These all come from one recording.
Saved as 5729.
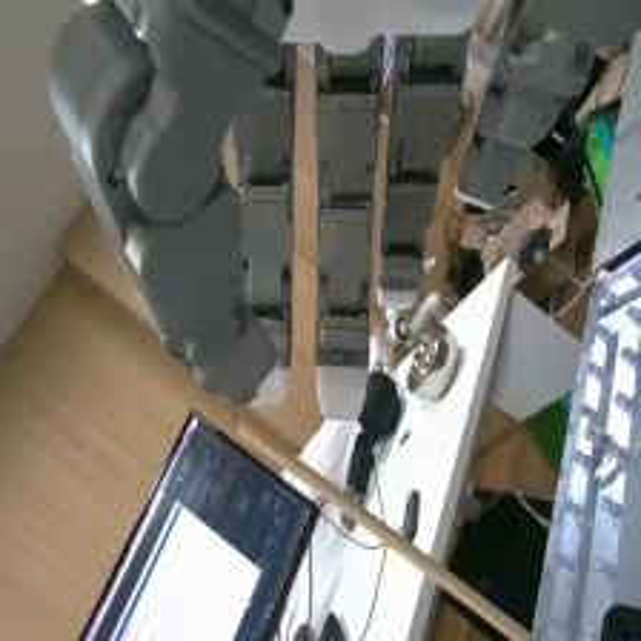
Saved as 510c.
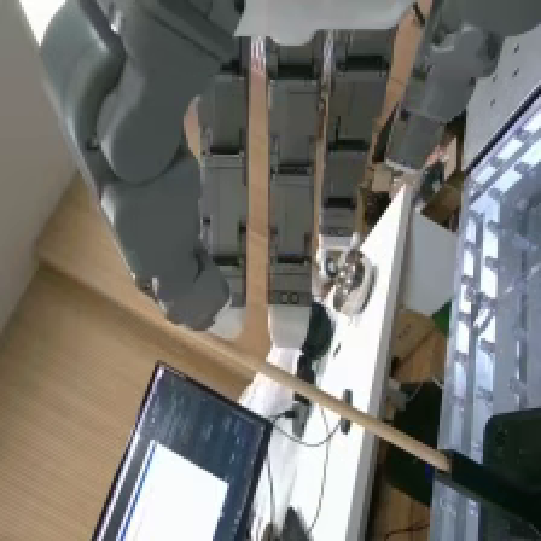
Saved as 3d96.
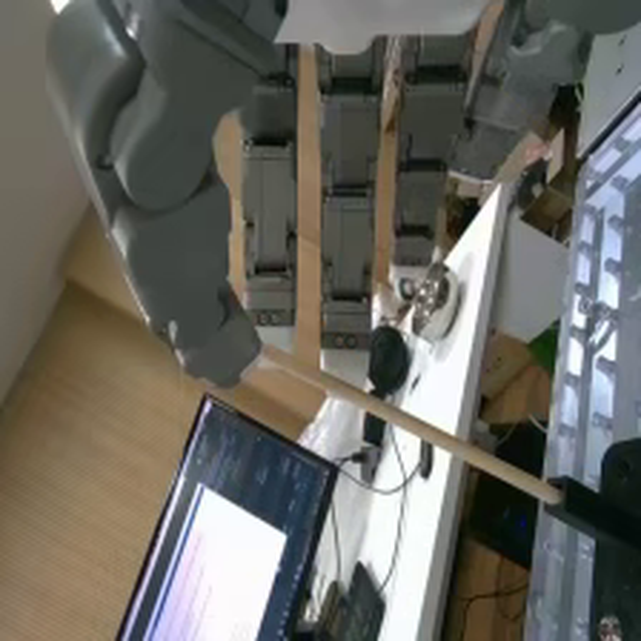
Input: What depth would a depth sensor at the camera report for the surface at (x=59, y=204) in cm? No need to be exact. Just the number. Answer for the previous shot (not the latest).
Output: 252
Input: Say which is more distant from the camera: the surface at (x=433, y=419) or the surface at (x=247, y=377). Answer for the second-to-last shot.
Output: surface at (x=247, y=377)
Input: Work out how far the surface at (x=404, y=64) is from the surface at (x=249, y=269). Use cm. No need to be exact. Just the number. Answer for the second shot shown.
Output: 170
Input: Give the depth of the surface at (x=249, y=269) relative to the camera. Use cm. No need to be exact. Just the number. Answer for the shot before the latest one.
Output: 262
